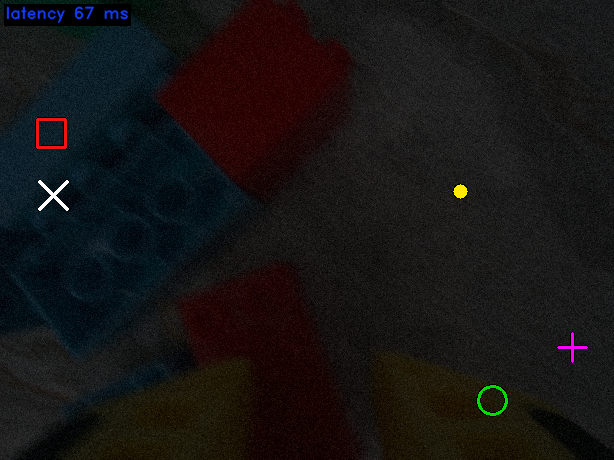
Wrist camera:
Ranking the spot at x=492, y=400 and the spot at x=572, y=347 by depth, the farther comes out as the spot at x=572, y=347.
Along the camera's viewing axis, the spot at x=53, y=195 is 9.9 centimetres out.
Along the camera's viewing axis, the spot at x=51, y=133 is 9.7 centimetres out.
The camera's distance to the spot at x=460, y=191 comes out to 11.4 centimetres.
